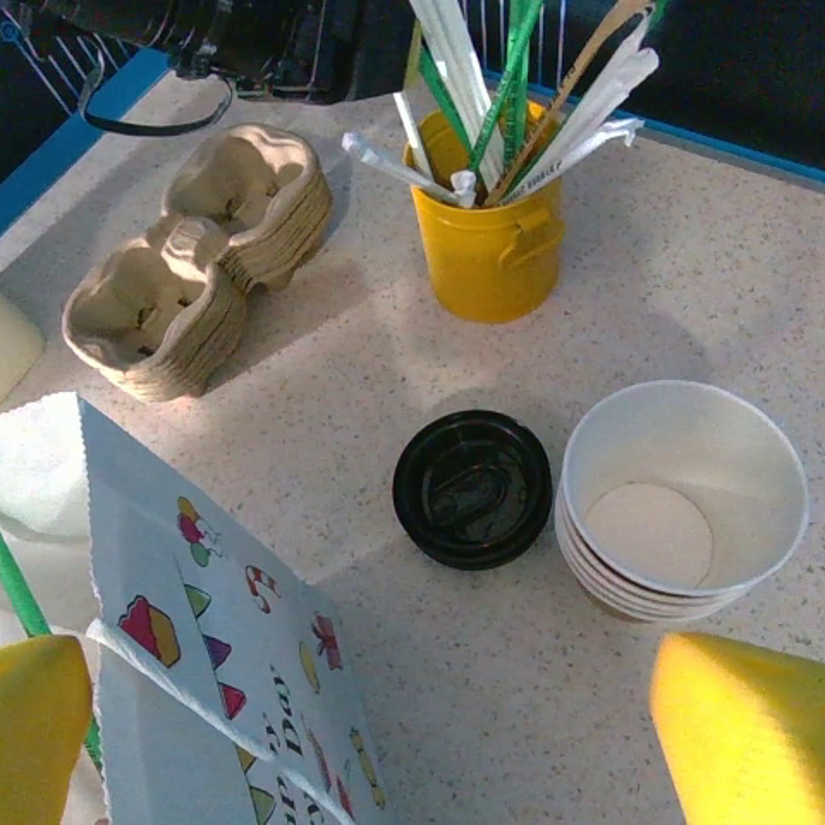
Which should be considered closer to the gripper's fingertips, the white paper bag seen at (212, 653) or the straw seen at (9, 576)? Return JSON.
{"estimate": "white paper bag"}
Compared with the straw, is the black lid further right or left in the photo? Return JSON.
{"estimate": "right"}
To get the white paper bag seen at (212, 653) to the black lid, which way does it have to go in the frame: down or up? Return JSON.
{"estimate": "up"}
